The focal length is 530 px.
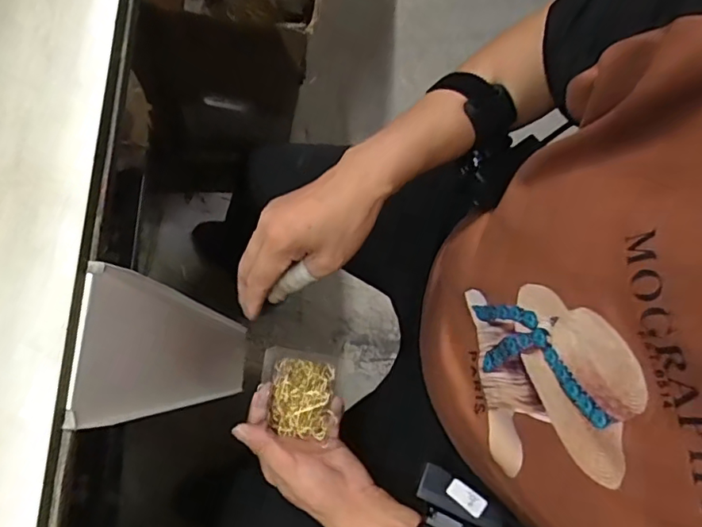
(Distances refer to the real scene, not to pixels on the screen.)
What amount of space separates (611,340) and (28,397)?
0.356 m

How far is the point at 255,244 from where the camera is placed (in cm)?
38.8

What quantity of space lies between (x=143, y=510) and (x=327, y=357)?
0.446 m

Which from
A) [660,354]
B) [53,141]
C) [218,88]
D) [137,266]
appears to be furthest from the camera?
[137,266]

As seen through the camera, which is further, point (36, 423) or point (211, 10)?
point (211, 10)

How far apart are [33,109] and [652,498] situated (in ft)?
1.502

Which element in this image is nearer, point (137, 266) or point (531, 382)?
point (531, 382)

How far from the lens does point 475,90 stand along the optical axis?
0.410 metres

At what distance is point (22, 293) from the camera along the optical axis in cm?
35.2

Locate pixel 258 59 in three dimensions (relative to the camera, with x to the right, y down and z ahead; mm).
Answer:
(-163, -355, 895)

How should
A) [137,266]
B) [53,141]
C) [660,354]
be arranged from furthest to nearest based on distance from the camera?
[137,266], [53,141], [660,354]

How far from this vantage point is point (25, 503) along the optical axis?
0.324 meters

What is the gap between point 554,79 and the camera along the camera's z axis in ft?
1.430

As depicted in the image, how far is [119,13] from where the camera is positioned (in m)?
0.414

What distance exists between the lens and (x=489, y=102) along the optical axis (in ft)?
1.349

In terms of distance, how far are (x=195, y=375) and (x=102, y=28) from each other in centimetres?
30.1

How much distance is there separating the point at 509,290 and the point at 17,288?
0.340 meters

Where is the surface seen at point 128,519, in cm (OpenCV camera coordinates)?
(-38.5, 44.0, 87.7)

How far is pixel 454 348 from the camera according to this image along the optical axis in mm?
435

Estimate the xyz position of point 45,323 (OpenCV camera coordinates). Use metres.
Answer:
(-0.218, 0.043, 0.349)

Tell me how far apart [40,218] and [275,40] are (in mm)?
592

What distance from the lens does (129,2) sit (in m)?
0.423
